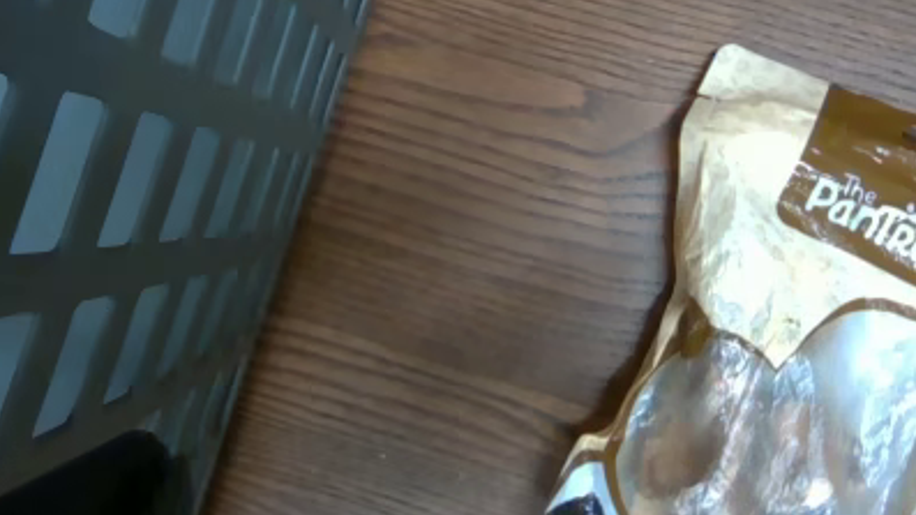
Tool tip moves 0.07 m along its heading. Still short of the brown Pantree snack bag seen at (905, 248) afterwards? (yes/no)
Yes.
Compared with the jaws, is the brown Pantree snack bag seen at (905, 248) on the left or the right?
Right.
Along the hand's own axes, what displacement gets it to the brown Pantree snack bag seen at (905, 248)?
0.130 m to the right, then 0.054 m down, then 0.159 m forward.
